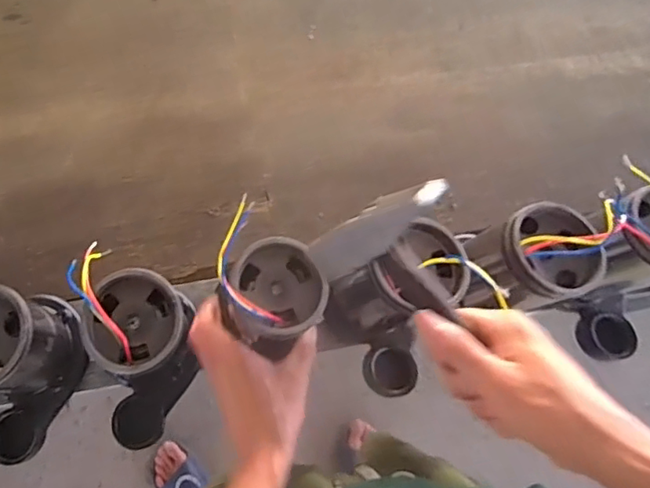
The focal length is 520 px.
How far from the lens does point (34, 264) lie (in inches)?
23.91

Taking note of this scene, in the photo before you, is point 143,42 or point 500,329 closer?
point 500,329

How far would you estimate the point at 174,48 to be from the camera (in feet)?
2.43

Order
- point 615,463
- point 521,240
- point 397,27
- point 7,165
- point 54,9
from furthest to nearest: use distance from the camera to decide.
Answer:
point 397,27 > point 54,9 > point 7,165 > point 521,240 > point 615,463

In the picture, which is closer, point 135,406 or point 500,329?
point 500,329

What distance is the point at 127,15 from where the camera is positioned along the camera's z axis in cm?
73.7

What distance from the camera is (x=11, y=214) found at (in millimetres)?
619

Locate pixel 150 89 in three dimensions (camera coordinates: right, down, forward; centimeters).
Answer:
(-25.9, -23.0, 71.9)

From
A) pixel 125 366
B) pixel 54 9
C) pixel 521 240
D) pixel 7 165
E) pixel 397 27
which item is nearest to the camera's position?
pixel 125 366

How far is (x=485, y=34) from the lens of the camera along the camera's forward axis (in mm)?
873

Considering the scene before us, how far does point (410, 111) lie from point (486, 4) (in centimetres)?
25.9

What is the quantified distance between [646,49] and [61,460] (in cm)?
147.6

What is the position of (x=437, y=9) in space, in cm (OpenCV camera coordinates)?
(18.2, -39.0, 86.0)

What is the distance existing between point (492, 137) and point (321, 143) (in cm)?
26.0

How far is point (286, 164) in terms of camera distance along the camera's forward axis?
70.4cm

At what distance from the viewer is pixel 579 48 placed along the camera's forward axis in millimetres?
905

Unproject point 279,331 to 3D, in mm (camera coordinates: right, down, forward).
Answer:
(-45, 76, 486)

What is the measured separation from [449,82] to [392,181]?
0.656ft

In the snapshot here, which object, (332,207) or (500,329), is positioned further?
(332,207)

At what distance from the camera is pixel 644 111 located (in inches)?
35.83

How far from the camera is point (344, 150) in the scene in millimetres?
753

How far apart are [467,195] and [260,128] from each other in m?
0.31

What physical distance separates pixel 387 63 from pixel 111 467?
112.8 cm
